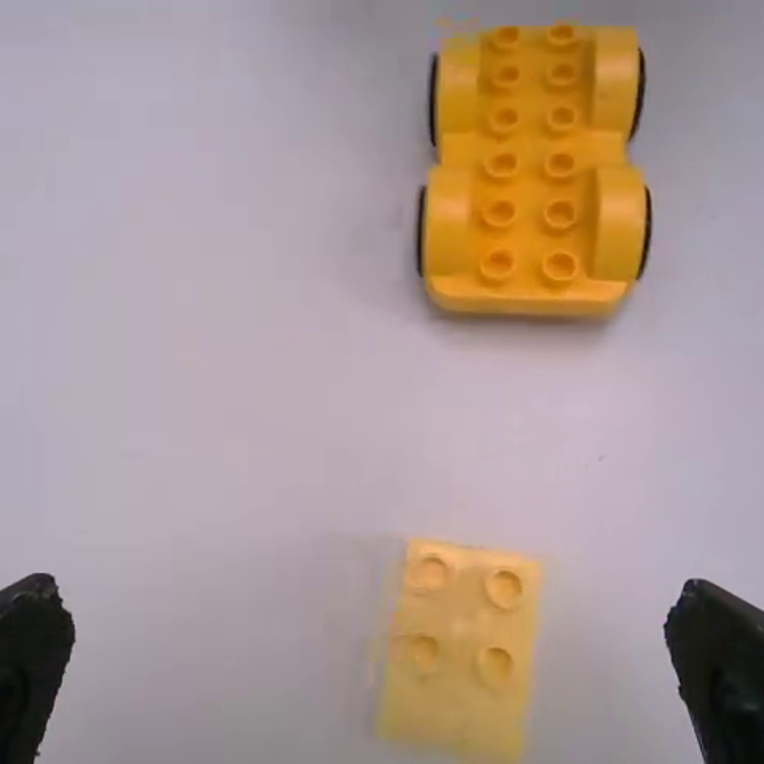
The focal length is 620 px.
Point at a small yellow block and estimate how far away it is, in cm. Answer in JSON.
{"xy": [462, 637], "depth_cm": 13.7}
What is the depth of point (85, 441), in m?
0.189
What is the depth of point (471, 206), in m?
0.169
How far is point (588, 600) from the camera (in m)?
0.153
